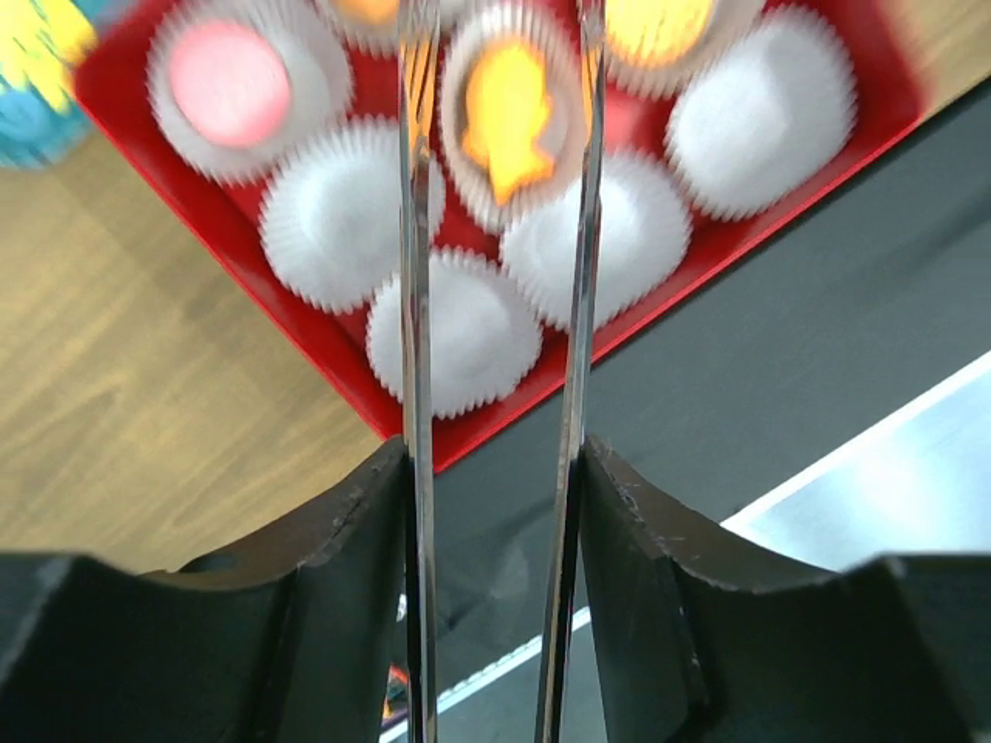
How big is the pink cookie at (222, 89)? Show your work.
Actual size ≈ 4.5 cm
Edges: (189, 123), (268, 44)
Size in the image = √((268 - 189)² + (123 - 44)²) = 112 px
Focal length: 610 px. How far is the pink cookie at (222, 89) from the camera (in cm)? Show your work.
Distance from the camera = focal length × actual size / size in the image = 610 × 4.5 / 112 = 24.5 cm
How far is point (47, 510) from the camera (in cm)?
32.1
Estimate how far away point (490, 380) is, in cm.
28.7
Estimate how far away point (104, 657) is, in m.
0.040
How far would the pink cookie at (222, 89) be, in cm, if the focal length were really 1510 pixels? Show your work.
Distance from the camera = focal length × actual size / size in the image = 1510 × 4.5 / 112 = 60.7 cm
